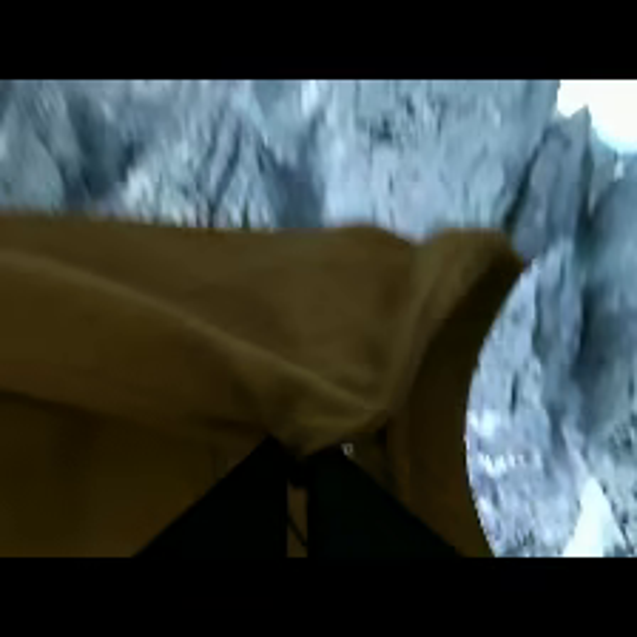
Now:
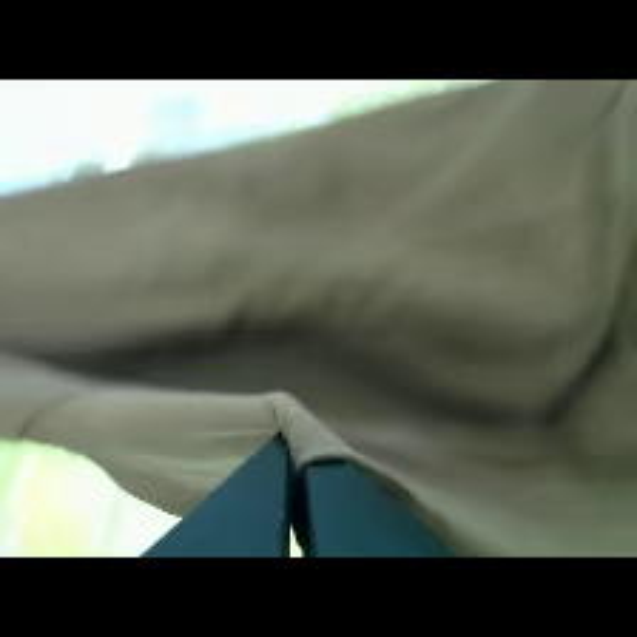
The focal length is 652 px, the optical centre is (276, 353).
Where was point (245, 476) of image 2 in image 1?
on the gripper
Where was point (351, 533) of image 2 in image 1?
on the gripper
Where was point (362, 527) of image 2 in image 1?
on the gripper
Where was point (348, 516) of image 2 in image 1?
on the gripper
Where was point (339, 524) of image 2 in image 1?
on the gripper
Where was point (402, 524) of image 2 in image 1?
on the gripper
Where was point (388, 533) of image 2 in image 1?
on the gripper
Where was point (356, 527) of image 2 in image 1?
on the gripper
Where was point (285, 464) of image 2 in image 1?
on the gripper
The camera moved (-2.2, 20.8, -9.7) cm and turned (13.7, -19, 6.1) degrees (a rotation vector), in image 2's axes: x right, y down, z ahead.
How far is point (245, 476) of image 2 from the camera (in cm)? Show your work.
Same point in image 1: it moves with the camera, so can't triangulate
Depth by eye ≈ 13.1 cm
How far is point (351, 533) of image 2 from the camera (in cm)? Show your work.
Same point in image 1: it moves with the camera, so can't triangulate
Depth by eye ≈ 10.8 cm
